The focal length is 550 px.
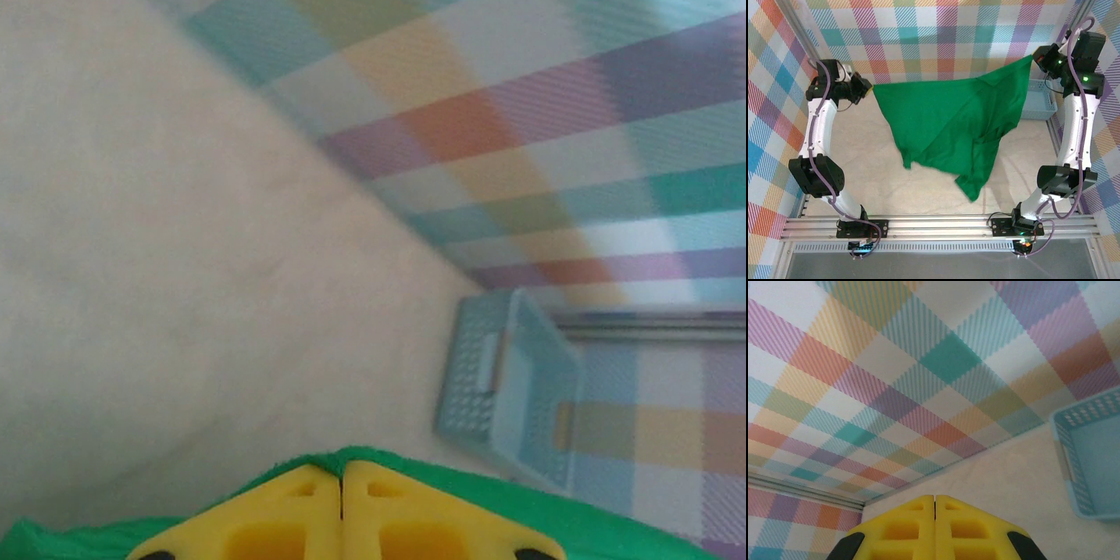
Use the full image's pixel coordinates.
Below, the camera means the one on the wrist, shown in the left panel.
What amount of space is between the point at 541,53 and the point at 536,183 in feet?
0.611

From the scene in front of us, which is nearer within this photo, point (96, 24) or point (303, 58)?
point (96, 24)

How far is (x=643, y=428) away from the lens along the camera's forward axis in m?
0.861

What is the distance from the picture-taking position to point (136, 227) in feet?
1.248

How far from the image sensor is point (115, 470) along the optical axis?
35.9cm

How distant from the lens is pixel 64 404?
33.4 cm

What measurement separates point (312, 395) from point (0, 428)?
0.883 ft

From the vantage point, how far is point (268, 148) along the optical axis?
0.488 m

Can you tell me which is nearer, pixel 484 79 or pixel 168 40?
pixel 168 40

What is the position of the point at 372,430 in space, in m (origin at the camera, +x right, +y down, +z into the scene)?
(-0.001, 0.165, 0.593)

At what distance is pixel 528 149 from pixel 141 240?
360mm

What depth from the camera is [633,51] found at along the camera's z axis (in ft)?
1.312

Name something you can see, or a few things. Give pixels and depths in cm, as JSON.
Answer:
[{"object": "basket", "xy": [513, 395], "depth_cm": 87.3}]

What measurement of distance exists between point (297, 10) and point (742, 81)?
32.9cm

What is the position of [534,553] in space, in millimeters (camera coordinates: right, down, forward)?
(19, 32, 64)

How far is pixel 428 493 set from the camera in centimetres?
7.7

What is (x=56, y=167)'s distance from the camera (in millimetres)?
337

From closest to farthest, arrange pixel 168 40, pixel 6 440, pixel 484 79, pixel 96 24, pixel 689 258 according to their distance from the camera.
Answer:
pixel 6 440
pixel 96 24
pixel 168 40
pixel 484 79
pixel 689 258
